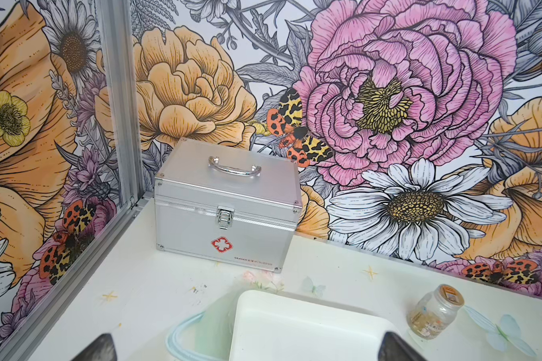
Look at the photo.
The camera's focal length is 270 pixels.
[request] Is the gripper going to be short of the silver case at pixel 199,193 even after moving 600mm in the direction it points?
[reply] no
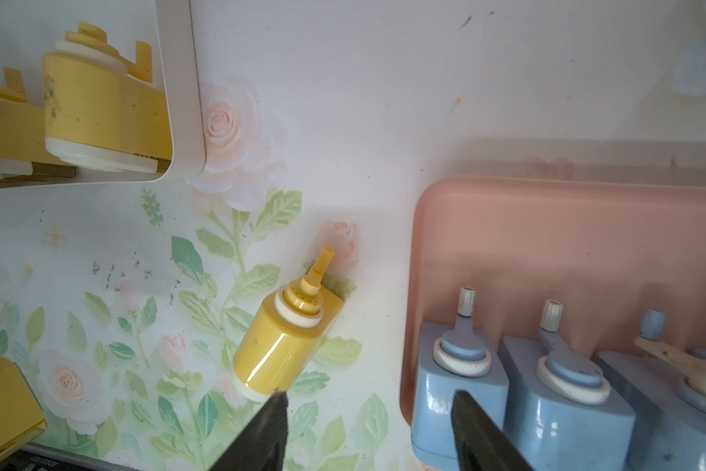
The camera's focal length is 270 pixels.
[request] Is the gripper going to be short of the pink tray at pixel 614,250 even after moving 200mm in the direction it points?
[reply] no
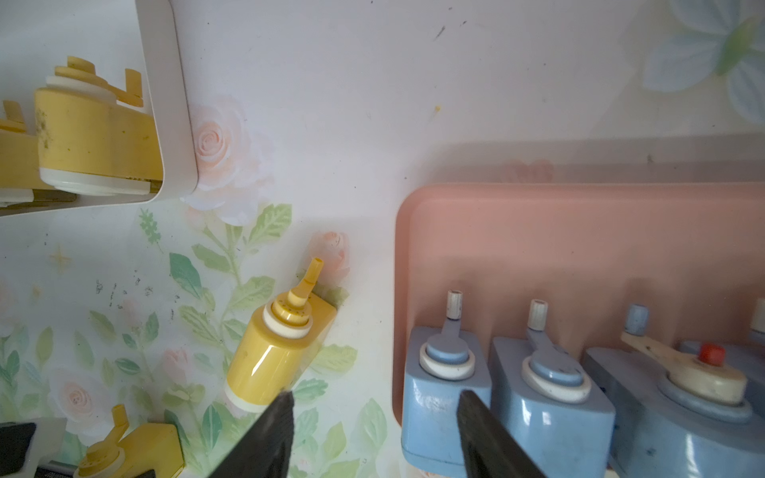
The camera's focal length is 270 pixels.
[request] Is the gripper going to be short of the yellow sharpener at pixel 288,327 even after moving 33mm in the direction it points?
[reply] yes
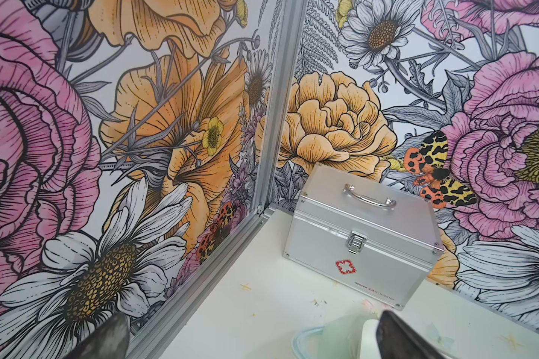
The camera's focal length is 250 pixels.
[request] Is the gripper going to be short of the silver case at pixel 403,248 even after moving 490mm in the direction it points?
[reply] no
